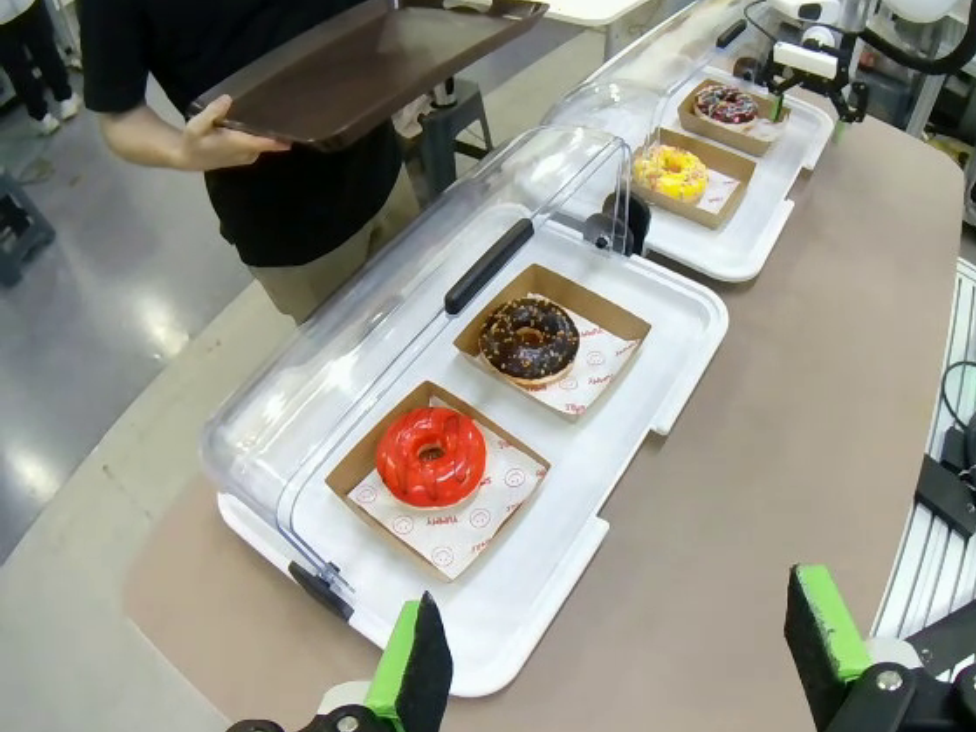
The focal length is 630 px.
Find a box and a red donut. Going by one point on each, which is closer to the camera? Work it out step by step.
Box: at (618, 332), depth ≈ 61.9 cm
Red donut: at (432, 449), depth ≈ 51.8 cm
Compare the depths: 51.8 < 61.9
Closer: red donut
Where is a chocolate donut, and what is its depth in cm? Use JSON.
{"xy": [529, 339], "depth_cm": 58.5}
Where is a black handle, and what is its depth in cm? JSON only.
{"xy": [521, 231], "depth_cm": 42.1}
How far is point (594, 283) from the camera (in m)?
0.65
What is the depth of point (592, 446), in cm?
55.3
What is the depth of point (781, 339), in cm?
63.7
